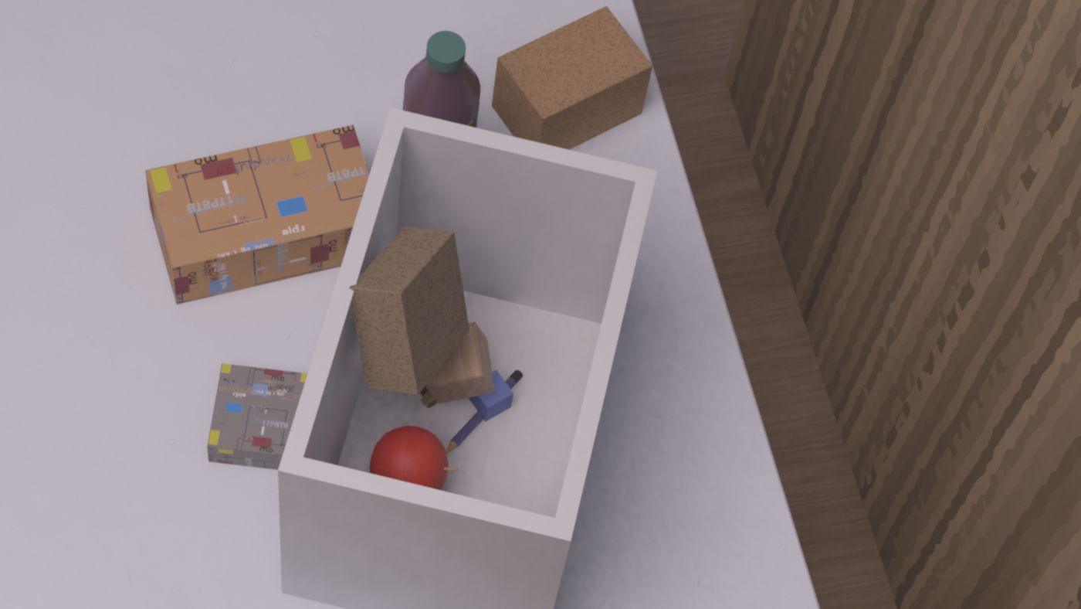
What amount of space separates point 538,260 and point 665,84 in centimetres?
125.1

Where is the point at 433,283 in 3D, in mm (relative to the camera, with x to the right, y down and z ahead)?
(-76, -15, 1606)

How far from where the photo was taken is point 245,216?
1.78 meters

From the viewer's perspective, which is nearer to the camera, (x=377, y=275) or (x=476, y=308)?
(x=377, y=275)

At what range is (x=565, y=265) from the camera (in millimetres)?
1762

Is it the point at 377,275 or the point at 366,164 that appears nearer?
the point at 377,275

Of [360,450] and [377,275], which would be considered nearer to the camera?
[377,275]

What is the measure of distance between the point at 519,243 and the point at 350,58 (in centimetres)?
28.7

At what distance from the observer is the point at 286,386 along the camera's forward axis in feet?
5.73

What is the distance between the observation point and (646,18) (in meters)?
3.03

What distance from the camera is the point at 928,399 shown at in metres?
2.43

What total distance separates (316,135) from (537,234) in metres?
0.22

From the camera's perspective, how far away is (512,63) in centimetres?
185.8

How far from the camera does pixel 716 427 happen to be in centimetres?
179.5

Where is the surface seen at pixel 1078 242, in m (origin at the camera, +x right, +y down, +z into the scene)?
(0.475, -0.055, 1.997)

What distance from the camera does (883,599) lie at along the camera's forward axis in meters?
2.65

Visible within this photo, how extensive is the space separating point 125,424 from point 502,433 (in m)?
0.29
